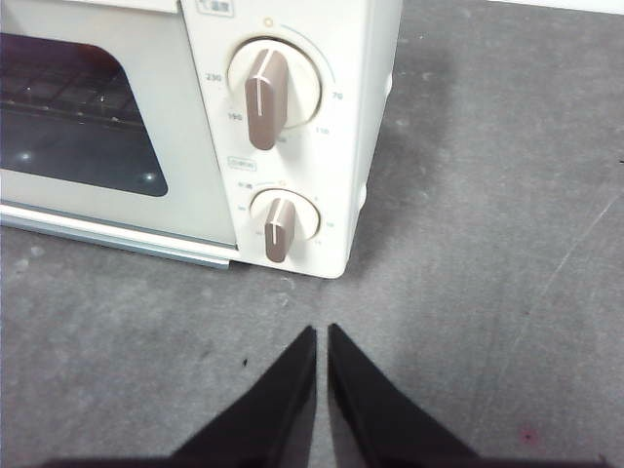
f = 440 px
- Not the pixel distance, the real one: how far is the spot at pixel (x=260, y=164) from the spot at pixel (x=396, y=412)?
a: 0.522 meters b: 0.273 meters c: 0.999 meters d: 0.143 meters
- d
- Need the closer of the spot at pixel (x=457, y=42) and the spot at pixel (x=90, y=17) to the camera.
a: the spot at pixel (x=457, y=42) b: the spot at pixel (x=90, y=17)
- b
- Does the camera see the spot at pixel (x=474, y=212) at a greater distance than the spot at pixel (x=396, y=412)?
a: Yes b: No
- a
- Check: the spot at pixel (x=405, y=399) nearer than 0.04 meters to camera?
a: No b: Yes
- a
- What's the range from the camera to the spot at pixel (x=399, y=224)?
a: 0.656 meters b: 1.330 meters c: 2.695 meters d: 0.324 meters
- d
- Tell me how far into the scene the spot at pixel (x=260, y=164) sits, measured from the camera.
a: 0.198 meters b: 0.100 meters
- a
